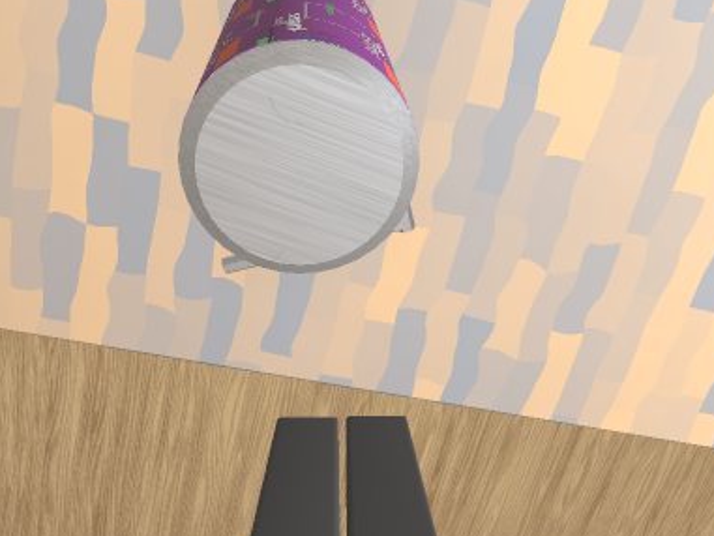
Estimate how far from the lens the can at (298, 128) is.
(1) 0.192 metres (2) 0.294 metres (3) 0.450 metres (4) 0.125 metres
1
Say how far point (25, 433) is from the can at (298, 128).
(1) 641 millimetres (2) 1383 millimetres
2
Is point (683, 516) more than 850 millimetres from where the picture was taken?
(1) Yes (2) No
1
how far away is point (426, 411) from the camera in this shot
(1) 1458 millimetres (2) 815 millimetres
1
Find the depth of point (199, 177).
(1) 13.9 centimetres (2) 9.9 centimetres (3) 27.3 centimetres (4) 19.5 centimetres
4
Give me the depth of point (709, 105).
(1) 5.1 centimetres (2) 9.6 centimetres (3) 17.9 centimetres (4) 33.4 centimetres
4
